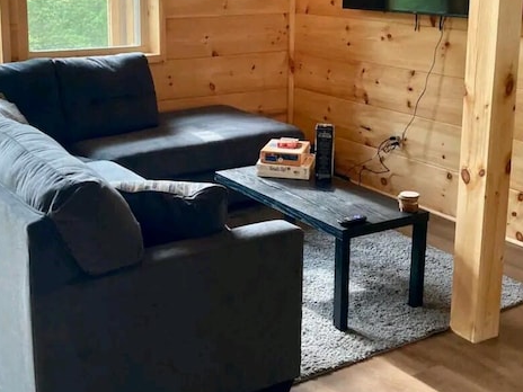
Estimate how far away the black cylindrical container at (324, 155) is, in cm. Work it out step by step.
Opposite edges: (324, 123), (324, 187)
True span ≈ 28.4 cm
Apparent span = 187 - 123 = 64 px
Focal length ≈ 770 px
Depth = focal length × true span / apparent span = 770 × 28.4 / 64 = 341.7 cm
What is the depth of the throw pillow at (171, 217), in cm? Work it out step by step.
Opposite edges: (125, 201), (226, 193)
True span ≈ 29.7 cm
Apparent span = √((226 - 125)² + (201 - 193)²) = 101 px
Depth = focal length × true span / apparent span = 770 × 29.7 / 101 = 226.4 cm
